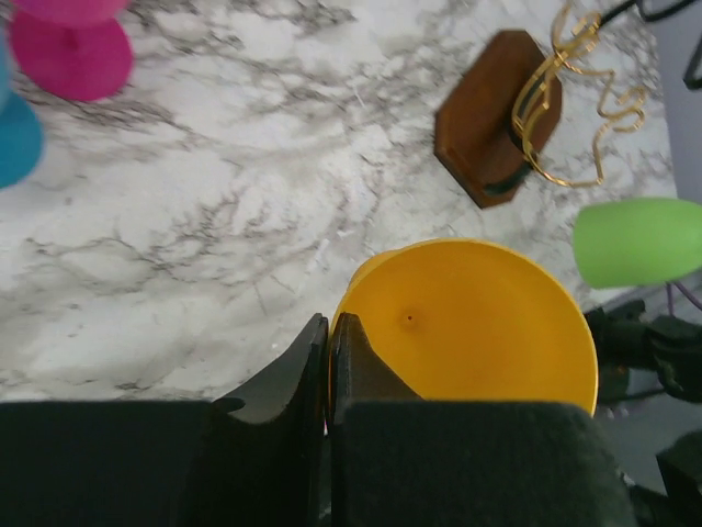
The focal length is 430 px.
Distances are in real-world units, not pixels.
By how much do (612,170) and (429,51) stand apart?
34.2 centimetres

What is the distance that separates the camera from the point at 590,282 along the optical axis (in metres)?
0.41

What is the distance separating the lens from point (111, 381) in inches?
12.31

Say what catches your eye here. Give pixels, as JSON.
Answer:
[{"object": "yellow wine glass", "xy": [472, 329]}]

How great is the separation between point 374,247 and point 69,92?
0.27 meters

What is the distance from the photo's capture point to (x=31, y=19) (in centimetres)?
29.0

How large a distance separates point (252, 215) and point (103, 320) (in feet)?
0.45

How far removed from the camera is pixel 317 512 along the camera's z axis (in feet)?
0.27

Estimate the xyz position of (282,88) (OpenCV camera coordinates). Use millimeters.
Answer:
(-64, -160, 378)

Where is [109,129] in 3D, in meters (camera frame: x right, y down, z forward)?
(-0.181, -0.103, 0.314)

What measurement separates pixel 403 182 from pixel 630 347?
1.203 ft

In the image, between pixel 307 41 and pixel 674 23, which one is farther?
pixel 674 23

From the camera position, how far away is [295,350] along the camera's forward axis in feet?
0.35

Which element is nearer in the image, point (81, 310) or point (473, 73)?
point (81, 310)

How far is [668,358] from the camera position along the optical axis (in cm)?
48.3

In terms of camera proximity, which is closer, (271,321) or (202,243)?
(202,243)

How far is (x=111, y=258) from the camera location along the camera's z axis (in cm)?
31.4

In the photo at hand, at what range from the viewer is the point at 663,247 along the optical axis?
1.133 feet
